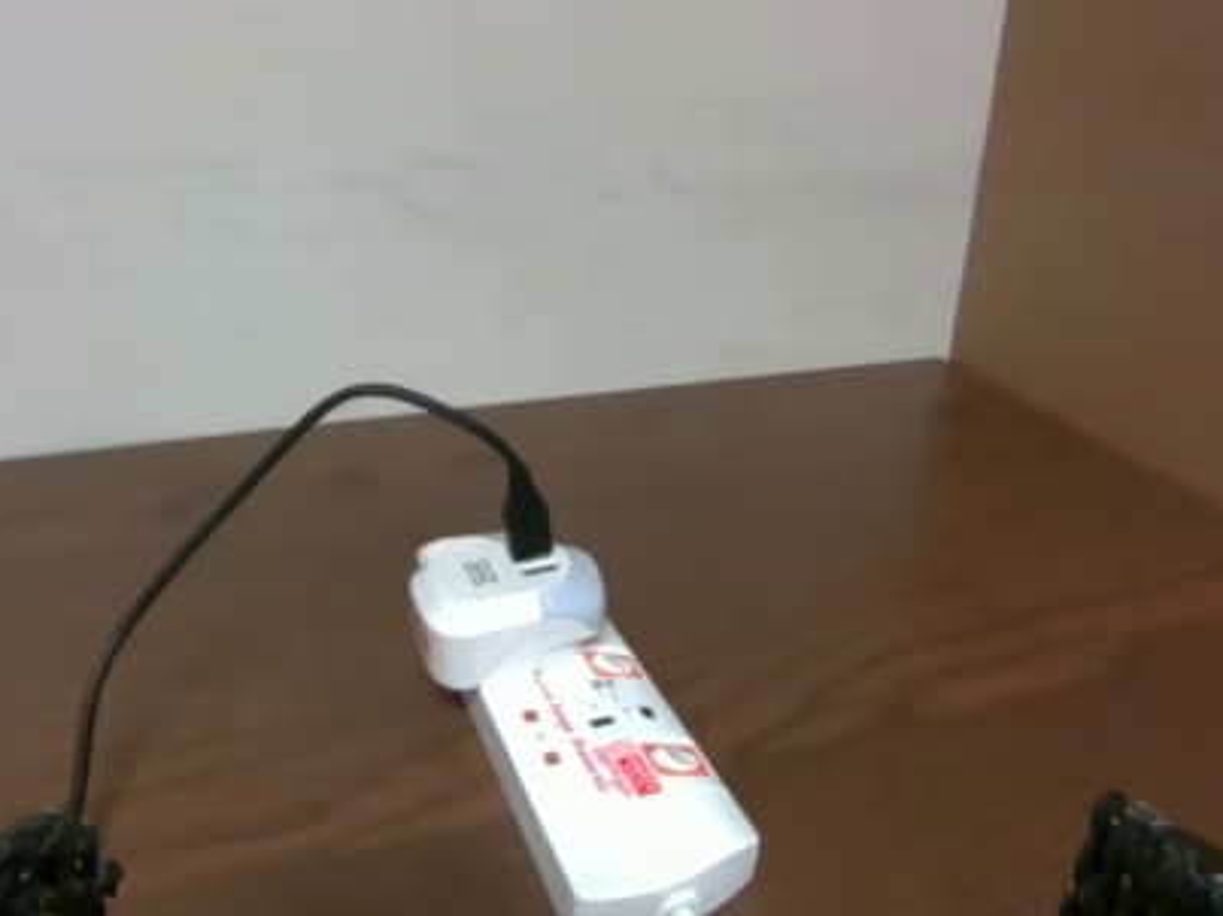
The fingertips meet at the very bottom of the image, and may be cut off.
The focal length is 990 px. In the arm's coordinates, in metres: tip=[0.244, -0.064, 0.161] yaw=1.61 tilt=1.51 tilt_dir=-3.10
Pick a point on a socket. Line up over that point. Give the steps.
Socket: pixel (590, 756)
Spot straight below the gripper: below the picture
Offset right in the picture ≈ 0.006 m
Offset up in the picture ≈ 0.181 m
Picture right, in the arm's axes = (cos(yaw), sin(yaw)) = (cos(1.61), sin(1.61)) = (-0.039, 0.999)
Picture up, in the arm's axes = (-sin(yaw), cos(yaw)) = (-0.999, -0.039)
Move = offset right × picture right + offset up × picture up = 0.006 × (-0.039, 0.999) + 0.181 × (-0.999, -0.039) = (-0.181, -0.001) m
New position = tip + move = (0.244, -0.064) + (-0.181, -0.001) = (0.063, -0.065) m
Distance to move = √((-0.181)² + (-0.001)²) = 0.181 m
Already lined up (within 0.02 m)? 0.181 ≥ 0.02, so no
